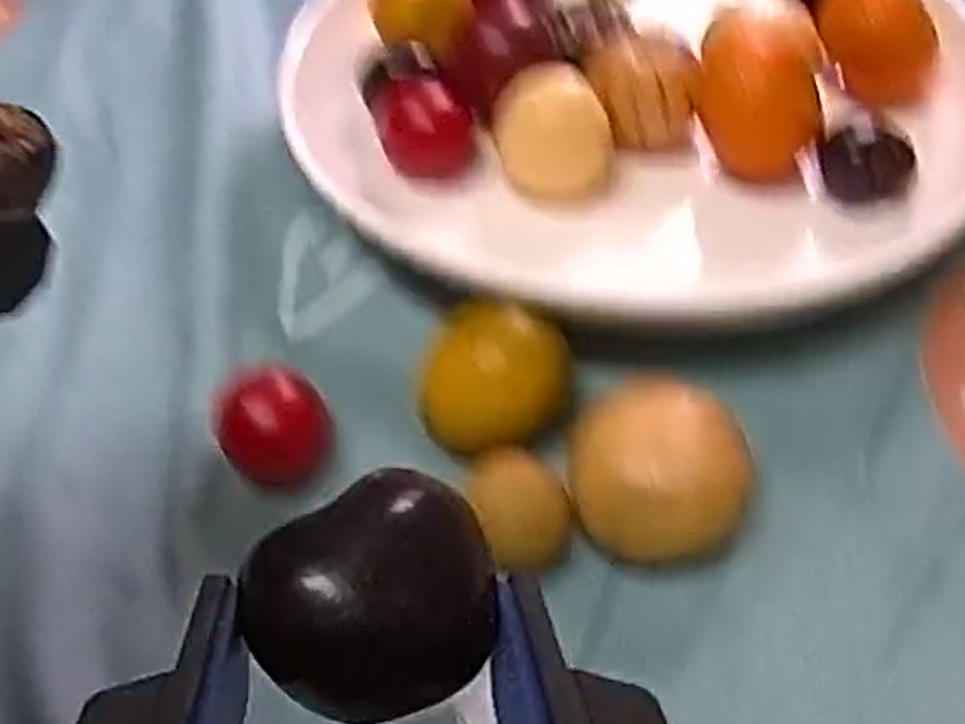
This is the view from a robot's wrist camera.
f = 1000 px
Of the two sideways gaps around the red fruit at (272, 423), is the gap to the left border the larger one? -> no
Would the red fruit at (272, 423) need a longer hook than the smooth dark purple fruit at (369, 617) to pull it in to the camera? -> yes
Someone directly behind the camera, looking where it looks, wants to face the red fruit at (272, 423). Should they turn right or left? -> left
